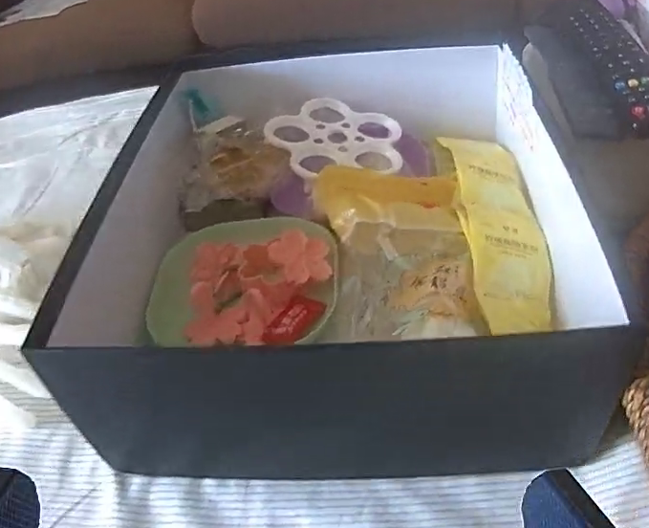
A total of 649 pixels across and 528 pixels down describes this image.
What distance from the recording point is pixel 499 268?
1.168 ft

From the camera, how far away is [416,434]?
27.2 centimetres

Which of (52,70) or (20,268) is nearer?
(20,268)

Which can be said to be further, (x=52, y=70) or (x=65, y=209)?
(x=52, y=70)

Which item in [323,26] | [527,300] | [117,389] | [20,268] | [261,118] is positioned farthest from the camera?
[323,26]

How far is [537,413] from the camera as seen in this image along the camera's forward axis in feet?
0.844

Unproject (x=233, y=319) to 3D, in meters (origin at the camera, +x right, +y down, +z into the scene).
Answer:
(-0.061, 0.037, 0.395)

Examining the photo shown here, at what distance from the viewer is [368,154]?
0.468 meters

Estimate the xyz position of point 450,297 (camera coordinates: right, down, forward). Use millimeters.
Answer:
(73, 19, 337)

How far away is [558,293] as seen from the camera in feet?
1.182

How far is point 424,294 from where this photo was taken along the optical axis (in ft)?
1.123

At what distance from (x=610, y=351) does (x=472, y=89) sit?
13.03 inches

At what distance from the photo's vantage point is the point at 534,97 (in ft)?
1.242

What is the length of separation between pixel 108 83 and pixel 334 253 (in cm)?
97.0

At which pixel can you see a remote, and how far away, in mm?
[611,65], 374 mm

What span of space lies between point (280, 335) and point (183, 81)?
0.808ft

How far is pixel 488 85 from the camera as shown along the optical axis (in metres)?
0.492

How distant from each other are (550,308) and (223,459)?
8.80 inches

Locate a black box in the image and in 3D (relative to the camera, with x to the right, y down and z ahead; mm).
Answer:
(343,400), at (9, 59, 254)
